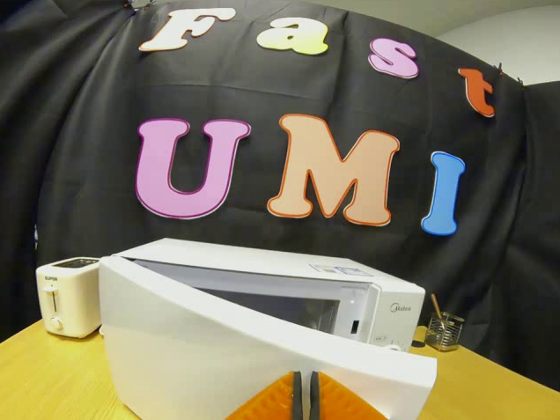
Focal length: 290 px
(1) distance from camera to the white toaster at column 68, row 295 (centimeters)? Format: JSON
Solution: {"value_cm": 40.5}
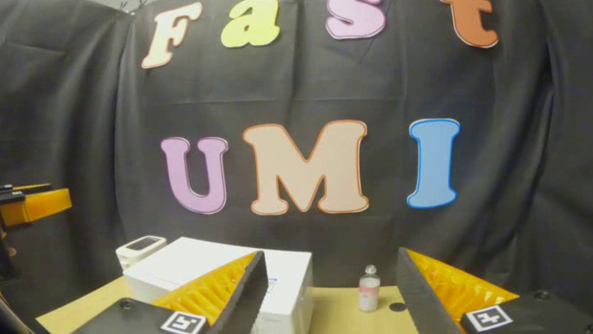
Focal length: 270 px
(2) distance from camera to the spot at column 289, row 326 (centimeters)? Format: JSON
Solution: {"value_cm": 42.1}
